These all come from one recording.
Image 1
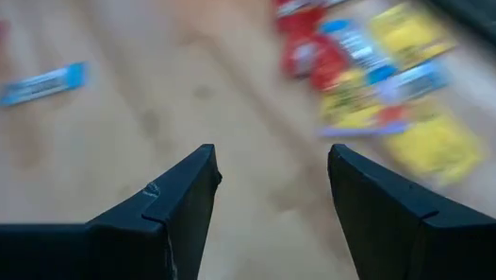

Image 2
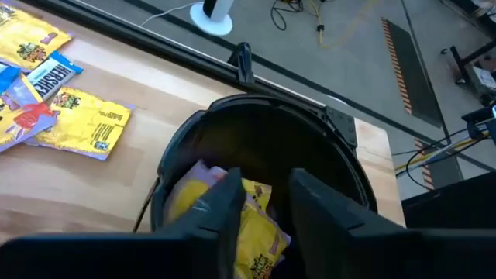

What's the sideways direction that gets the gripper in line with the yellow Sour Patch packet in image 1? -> right
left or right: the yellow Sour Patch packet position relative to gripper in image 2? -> left
